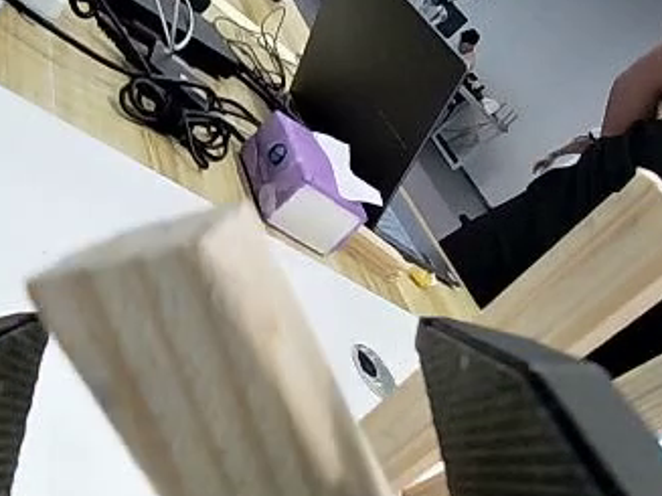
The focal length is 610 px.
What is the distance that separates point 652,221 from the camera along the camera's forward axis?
245mm

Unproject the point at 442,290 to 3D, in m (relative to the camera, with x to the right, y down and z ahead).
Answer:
(0.166, 0.066, 0.966)

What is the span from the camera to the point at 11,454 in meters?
0.081

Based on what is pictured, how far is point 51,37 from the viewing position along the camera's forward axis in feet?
1.719

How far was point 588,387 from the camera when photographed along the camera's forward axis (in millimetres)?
71

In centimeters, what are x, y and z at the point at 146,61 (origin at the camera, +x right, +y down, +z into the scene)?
(-18.3, -18.4, 61.1)

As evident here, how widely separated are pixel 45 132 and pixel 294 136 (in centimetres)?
29.6

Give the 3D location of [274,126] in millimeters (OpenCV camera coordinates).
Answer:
(-63, -131, 680)

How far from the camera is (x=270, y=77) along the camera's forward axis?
101.7 cm

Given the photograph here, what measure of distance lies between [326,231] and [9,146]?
0.327 meters

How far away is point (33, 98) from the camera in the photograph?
17.62 inches

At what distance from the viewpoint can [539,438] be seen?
68mm

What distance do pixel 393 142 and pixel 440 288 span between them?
273 mm

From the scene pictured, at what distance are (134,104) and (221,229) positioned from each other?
519 millimetres

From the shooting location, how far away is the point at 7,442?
0.260 ft

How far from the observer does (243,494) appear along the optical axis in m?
0.081

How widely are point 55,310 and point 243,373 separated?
27 mm
